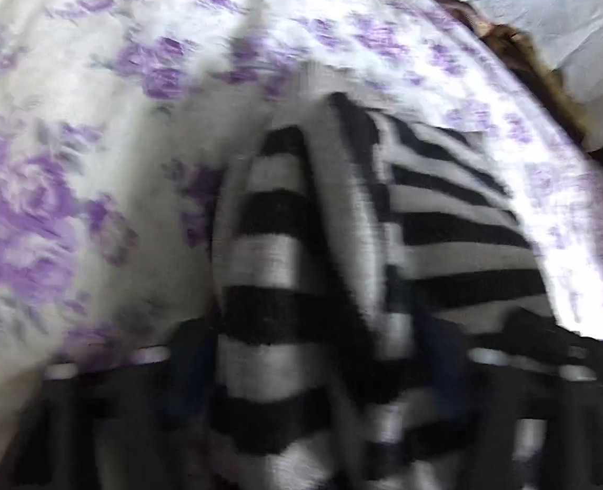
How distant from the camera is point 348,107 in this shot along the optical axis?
0.324 ft

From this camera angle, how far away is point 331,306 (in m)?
0.087

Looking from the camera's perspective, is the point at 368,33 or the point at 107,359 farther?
the point at 368,33

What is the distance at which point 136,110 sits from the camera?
0.105 m

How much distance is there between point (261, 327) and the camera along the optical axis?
0.081 m

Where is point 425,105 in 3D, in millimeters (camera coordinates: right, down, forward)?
(114, -126, 260)

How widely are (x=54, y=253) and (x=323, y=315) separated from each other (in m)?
0.081

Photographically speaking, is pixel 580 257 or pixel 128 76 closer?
pixel 128 76

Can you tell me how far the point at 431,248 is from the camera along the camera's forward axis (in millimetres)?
119

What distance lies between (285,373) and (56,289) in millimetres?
69

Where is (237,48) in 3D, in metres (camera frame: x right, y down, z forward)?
(-0.039, -0.112, 0.160)

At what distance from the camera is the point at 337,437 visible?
0.078 m

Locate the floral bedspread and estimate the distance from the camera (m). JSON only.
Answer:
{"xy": [59, 129], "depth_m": 0.083}

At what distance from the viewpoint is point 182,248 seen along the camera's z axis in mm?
112

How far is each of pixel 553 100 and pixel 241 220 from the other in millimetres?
789

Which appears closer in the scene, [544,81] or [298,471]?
[298,471]

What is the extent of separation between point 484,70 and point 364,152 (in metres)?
0.381

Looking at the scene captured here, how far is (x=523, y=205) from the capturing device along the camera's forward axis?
305 millimetres
